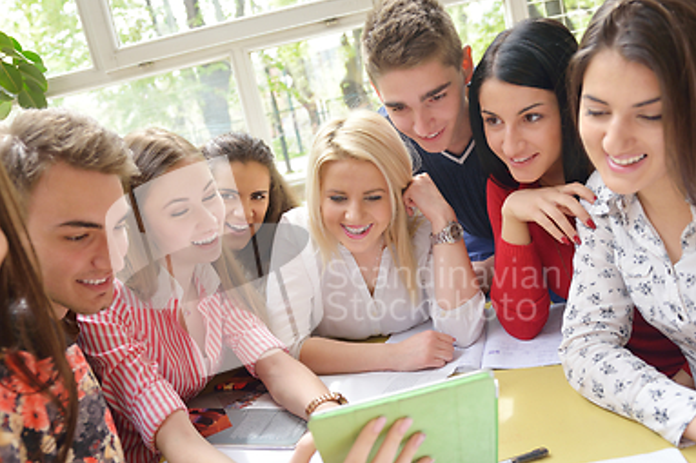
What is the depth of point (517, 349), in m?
1.227
